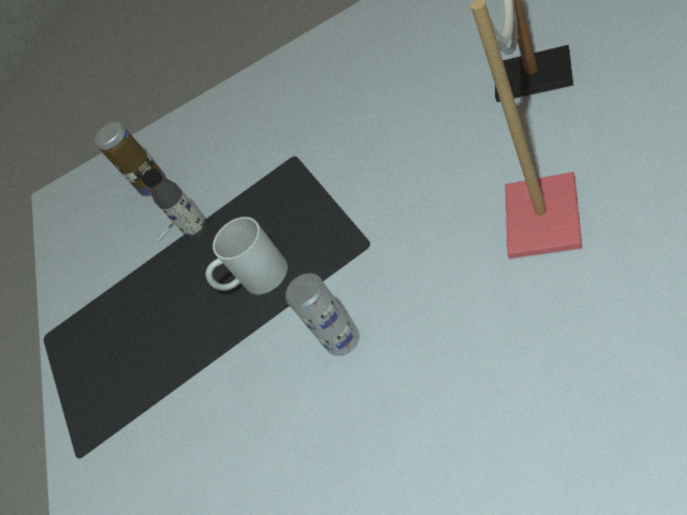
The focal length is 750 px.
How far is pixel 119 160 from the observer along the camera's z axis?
134.8 centimetres

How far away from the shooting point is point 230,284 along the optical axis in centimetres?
116.4

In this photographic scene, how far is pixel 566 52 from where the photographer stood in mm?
1196

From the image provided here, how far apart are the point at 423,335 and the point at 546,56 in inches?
20.58

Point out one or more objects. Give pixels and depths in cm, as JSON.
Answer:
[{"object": "bottle", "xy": [176, 205], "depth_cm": 123.7}, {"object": "jar", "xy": [126, 155], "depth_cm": 134.5}, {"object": "mug", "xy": [252, 264], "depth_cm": 111.2}, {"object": "can", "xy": [322, 313], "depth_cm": 96.2}]

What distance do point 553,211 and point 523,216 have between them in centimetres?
4.1

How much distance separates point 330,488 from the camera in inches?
36.59

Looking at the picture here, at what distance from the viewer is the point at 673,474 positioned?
0.786 meters

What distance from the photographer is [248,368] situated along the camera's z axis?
3.577 ft

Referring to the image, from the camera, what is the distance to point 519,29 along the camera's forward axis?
1131 millimetres

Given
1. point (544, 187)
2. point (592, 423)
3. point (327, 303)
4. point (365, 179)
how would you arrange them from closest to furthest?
point (592, 423), point (327, 303), point (544, 187), point (365, 179)

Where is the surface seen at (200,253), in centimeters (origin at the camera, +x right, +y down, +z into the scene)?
(-24.5, -0.6, 127.6)

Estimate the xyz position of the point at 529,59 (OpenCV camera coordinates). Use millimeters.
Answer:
(292, -311, 1174)

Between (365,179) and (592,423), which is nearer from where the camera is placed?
(592,423)

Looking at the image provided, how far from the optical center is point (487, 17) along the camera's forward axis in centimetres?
78.4

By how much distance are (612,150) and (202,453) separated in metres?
0.717

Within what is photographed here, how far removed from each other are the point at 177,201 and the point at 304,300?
1.299 feet

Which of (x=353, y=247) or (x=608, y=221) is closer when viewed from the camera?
(x=608, y=221)
